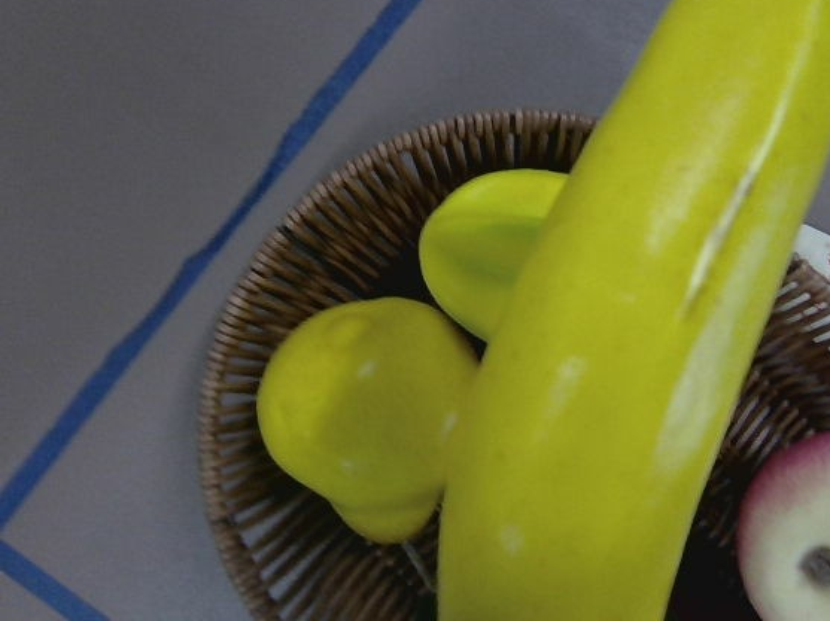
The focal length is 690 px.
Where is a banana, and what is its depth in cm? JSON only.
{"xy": [593, 419], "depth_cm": 10.6}
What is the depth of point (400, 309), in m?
0.237
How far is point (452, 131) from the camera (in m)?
0.247
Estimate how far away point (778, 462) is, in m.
0.252
